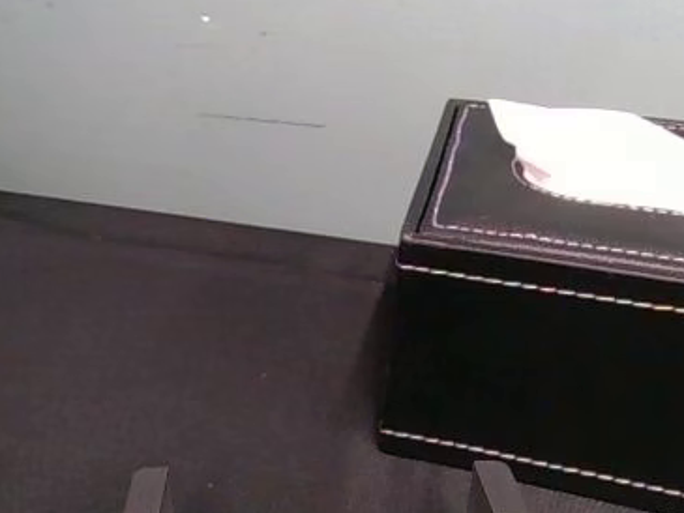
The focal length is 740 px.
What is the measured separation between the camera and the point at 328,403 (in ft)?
0.99

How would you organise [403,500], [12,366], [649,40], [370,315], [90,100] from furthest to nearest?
[90,100] > [649,40] > [370,315] > [12,366] > [403,500]

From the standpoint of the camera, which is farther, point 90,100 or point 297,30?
point 90,100

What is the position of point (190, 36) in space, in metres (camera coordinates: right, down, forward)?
(-0.135, -0.195, 0.644)

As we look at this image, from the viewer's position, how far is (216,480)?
266 mm

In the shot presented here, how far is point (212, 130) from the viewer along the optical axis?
0.69m

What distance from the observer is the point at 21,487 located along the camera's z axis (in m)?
0.26

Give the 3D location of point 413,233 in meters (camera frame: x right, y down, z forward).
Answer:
(0.022, -0.007, 0.232)

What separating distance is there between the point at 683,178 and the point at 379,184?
0.43m

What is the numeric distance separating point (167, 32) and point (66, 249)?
323mm

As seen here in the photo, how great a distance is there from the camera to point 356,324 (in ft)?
1.14

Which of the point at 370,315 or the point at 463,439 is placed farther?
the point at 370,315

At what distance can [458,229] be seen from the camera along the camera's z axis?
0.771 ft

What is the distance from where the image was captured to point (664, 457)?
0.25m

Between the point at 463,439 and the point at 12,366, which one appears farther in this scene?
the point at 12,366

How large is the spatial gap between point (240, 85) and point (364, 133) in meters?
0.12

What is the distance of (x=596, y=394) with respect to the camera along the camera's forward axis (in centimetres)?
24.3

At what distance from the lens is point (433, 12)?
58.9 centimetres

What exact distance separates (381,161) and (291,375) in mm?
379

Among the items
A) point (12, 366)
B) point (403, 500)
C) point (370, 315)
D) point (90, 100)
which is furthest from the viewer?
point (90, 100)

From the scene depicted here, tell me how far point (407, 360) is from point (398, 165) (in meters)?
0.43

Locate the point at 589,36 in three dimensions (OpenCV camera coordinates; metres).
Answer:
(0.185, -0.166, 0.575)

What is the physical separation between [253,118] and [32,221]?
296mm
